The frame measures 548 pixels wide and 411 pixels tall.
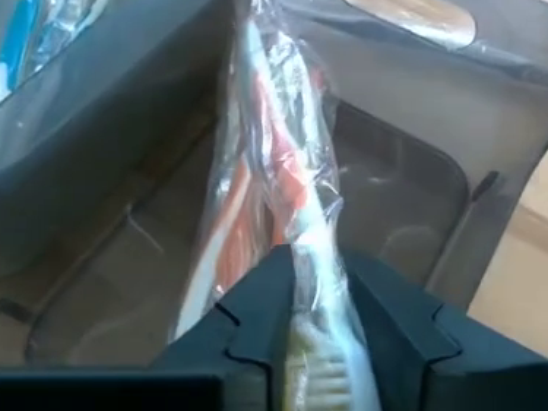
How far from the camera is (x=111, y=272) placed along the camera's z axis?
19.4 centimetres

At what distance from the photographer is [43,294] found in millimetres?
186

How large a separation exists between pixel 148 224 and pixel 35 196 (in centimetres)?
5.2

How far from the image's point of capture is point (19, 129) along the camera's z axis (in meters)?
0.144

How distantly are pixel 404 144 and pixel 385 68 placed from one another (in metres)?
0.047

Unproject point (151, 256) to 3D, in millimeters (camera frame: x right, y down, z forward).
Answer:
(-50, 21, 197)

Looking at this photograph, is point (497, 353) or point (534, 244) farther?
point (534, 244)

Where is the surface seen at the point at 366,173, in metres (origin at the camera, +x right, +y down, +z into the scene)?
(0.041, -0.015, 0.213)

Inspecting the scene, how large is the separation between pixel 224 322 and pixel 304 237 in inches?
1.32

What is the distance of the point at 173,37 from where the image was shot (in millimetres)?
175

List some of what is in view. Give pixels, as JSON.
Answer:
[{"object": "orange toothbrush", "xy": [279, 177]}]

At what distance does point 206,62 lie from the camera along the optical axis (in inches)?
7.91

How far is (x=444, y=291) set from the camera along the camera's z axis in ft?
0.624

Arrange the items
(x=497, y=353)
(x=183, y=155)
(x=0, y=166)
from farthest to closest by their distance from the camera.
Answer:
(x=183, y=155), (x=0, y=166), (x=497, y=353)

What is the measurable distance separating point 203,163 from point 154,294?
0.205 ft

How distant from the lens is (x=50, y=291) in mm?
188

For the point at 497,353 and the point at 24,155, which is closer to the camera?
the point at 497,353

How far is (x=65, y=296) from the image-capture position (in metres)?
0.190
